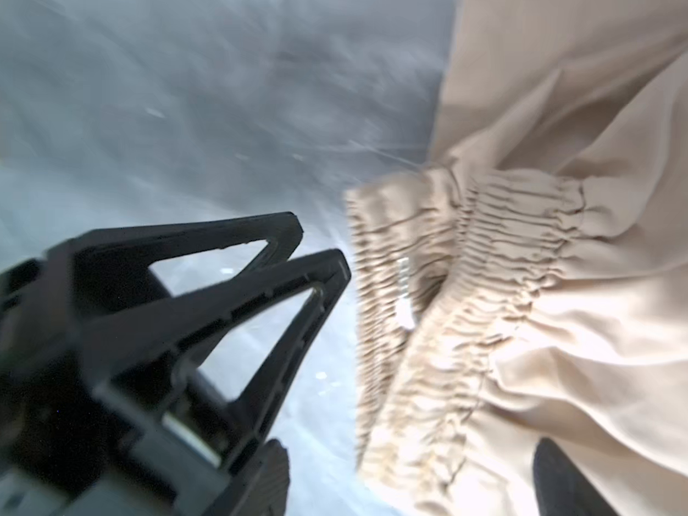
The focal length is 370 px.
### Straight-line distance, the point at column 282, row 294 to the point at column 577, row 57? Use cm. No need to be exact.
15 cm

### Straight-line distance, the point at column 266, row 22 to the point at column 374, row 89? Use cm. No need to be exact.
7 cm

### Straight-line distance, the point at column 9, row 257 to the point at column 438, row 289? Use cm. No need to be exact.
41 cm

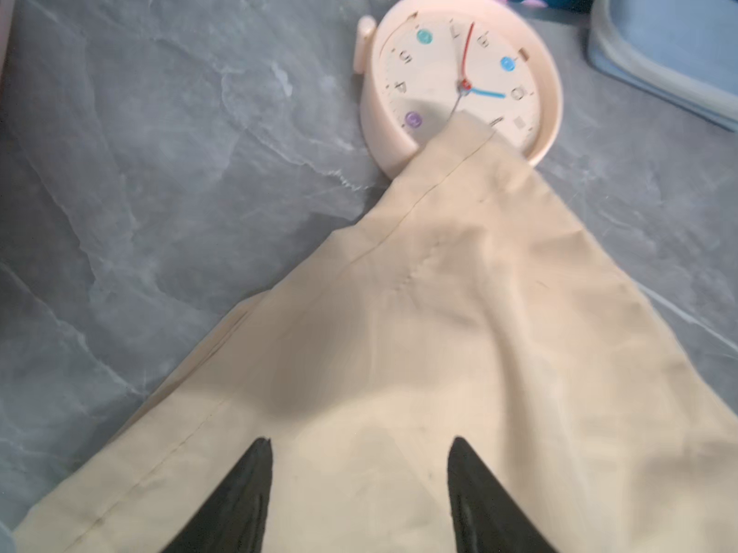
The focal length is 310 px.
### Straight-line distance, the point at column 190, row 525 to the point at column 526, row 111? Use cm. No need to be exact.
24 cm

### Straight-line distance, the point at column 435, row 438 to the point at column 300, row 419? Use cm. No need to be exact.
7 cm

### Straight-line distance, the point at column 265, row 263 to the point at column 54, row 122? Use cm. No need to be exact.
14 cm

